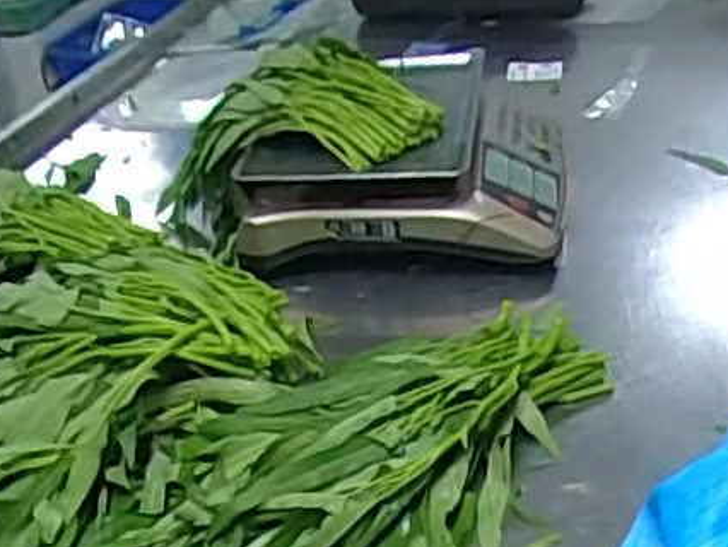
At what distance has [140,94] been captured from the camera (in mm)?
1407

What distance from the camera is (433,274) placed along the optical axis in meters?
1.06

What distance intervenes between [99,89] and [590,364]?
827 mm

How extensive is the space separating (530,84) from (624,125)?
0.18m

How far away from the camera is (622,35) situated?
5.164 feet

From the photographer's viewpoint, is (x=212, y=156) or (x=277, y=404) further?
(x=212, y=156)

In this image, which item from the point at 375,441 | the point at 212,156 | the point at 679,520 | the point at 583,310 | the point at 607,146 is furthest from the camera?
the point at 607,146

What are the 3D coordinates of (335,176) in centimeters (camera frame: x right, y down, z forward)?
(-2.8, -9.8, 102.2)

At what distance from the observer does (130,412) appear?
810 millimetres

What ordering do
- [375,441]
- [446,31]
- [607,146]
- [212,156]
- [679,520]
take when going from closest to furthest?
[679,520]
[375,441]
[212,156]
[607,146]
[446,31]

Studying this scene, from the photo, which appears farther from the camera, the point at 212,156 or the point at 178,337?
the point at 212,156

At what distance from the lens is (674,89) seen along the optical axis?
142.2 centimetres

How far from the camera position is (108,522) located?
0.76m

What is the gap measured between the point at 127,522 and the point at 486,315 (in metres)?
0.47

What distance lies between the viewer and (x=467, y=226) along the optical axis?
1.03 meters

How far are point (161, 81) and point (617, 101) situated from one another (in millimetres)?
654

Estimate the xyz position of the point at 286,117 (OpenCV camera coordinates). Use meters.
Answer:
(-0.083, -0.167, 1.085)

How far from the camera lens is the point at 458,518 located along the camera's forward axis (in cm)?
74.7

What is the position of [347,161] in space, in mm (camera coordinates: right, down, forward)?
(-16, -114, 1034)

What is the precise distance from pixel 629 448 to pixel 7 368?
1.716 feet

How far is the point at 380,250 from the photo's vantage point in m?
1.07

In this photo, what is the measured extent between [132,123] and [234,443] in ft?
2.33

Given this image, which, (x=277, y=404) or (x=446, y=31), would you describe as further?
(x=446, y=31)
